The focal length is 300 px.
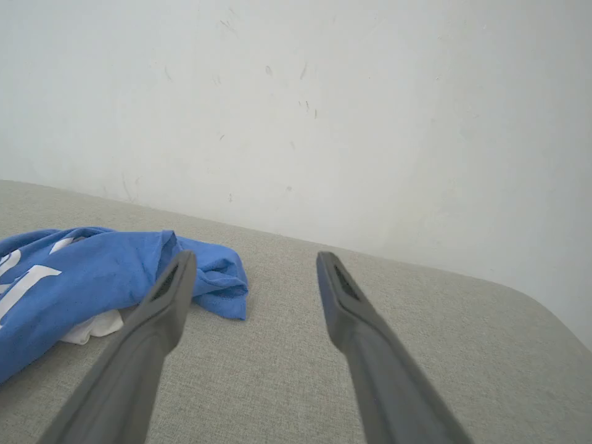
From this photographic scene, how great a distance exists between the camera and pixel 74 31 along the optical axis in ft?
1.813

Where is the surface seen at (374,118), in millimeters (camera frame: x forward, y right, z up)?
(566, 138, 186)

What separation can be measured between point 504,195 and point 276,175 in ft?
1.393

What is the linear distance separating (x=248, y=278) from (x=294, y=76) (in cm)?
38.4

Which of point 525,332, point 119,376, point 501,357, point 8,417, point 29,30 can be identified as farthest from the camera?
point 29,30

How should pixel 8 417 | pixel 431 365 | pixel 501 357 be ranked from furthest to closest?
pixel 501 357
pixel 431 365
pixel 8 417

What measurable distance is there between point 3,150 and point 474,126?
107.0 centimetres

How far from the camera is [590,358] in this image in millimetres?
397

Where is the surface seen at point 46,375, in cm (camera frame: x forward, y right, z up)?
(20.6, -19.0, -11.8)

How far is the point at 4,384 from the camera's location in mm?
194

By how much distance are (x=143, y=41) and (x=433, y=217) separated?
66.1 cm

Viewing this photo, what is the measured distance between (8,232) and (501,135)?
30.45 inches

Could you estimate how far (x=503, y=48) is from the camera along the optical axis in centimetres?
50.5

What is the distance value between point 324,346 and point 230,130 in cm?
46.2

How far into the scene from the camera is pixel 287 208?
2.159 feet

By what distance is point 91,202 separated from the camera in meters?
0.494

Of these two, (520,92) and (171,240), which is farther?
(520,92)

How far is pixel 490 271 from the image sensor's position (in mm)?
663

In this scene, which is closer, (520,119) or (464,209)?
(520,119)

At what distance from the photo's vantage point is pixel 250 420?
0.217 meters

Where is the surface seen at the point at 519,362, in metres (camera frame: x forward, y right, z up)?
(0.344, 0.236, -0.149)

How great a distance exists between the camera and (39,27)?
55.5 cm

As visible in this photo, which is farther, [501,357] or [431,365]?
[501,357]
